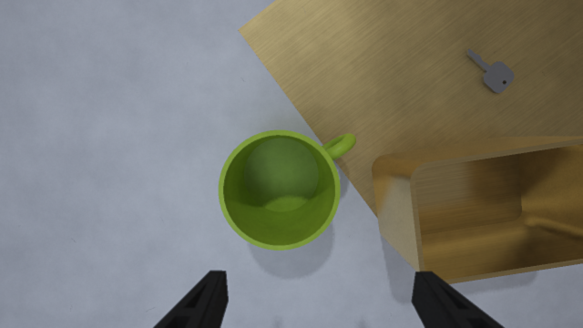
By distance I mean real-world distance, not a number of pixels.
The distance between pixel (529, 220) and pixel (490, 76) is 6 in.
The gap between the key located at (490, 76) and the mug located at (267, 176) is 6 in.
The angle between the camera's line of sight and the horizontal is 85°.
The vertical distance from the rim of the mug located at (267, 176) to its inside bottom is 4 in.
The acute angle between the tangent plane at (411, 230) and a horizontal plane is 88°.
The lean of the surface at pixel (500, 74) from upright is 90°.
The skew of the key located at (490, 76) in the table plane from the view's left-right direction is 40°.
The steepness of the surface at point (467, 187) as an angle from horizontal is 0°.
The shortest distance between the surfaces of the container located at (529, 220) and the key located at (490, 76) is 2 in.
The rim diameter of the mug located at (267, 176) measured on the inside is 3 in.
